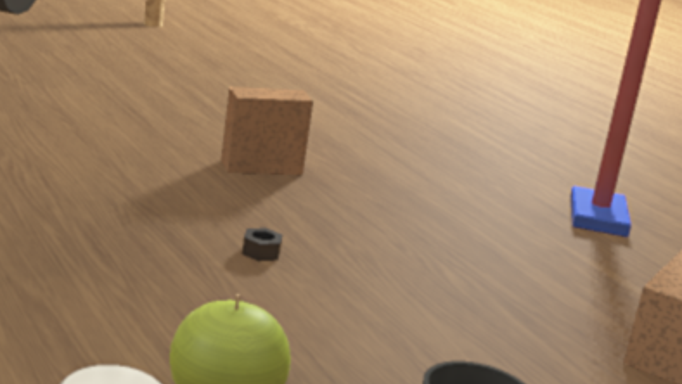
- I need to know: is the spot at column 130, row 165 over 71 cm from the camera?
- Yes.
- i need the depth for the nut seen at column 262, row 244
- It's 100.7 cm away.
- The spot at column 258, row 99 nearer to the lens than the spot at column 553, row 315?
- No.
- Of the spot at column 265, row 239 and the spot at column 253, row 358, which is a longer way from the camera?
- It would be the spot at column 265, row 239.
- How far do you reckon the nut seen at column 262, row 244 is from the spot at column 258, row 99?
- That's roughly 22.1 cm.
